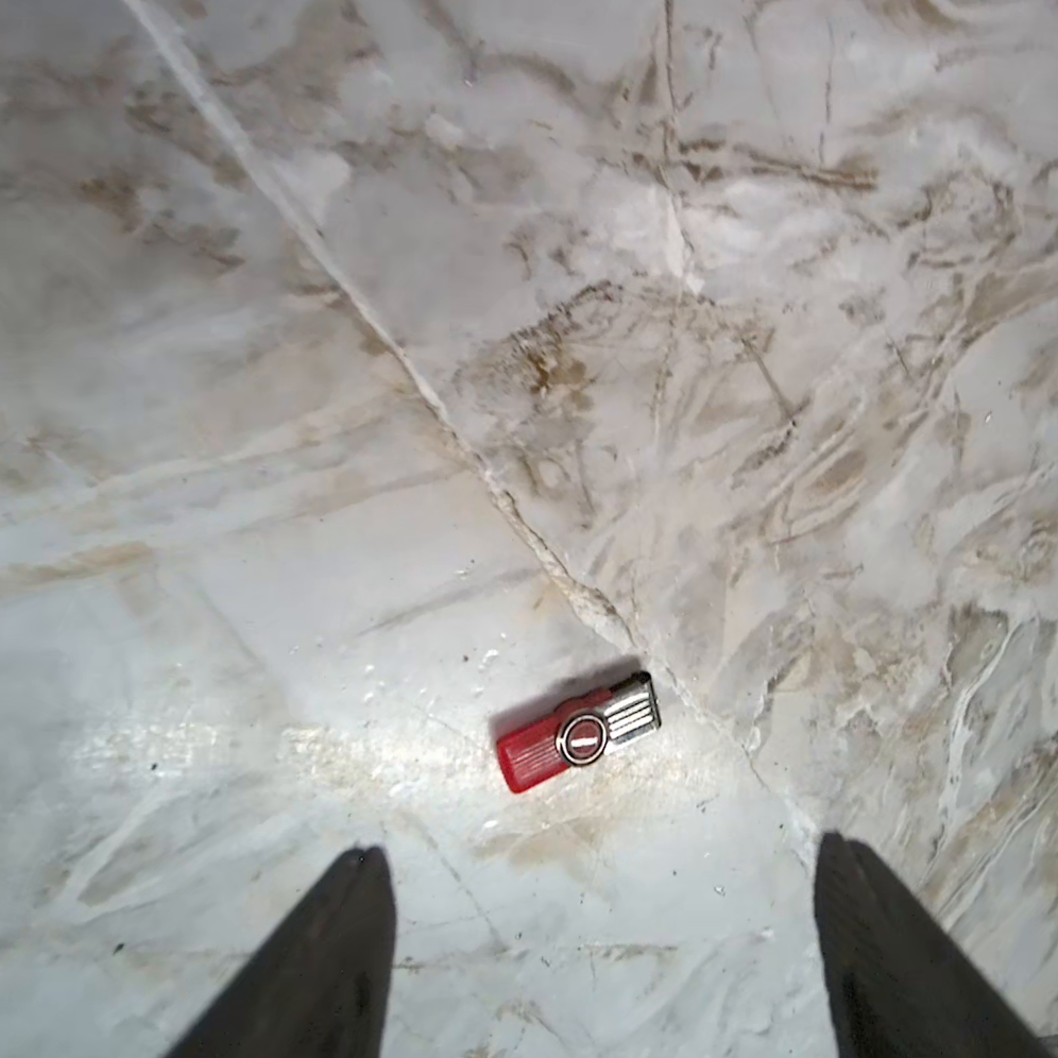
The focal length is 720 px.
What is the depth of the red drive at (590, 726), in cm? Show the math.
Physical size ≈ 5.3 cm
Opposite edges: (499, 764), (655, 700)
Size in pixels = sqrt((655 - 499)^2 + (764 - 700)^2) = 169 px
Depth = focal length * physical size / size in pixels = 720 * 5.3 / 169 = 22.6 cm
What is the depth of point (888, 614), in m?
0.28
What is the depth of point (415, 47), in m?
0.20
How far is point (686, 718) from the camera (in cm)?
25.4
